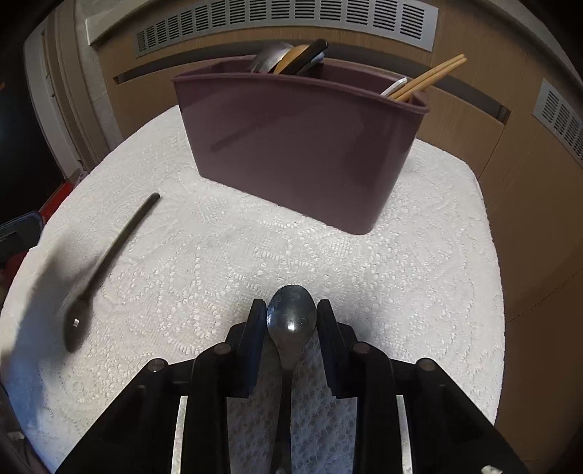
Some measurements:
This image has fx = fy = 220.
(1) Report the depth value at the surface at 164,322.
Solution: about 12.3 cm
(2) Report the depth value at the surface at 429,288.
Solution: about 13.9 cm
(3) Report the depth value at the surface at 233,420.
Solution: about 9.2 cm
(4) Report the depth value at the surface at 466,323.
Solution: about 12.1 cm
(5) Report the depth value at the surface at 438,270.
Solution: about 14.7 cm
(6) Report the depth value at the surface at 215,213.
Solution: about 17.5 cm
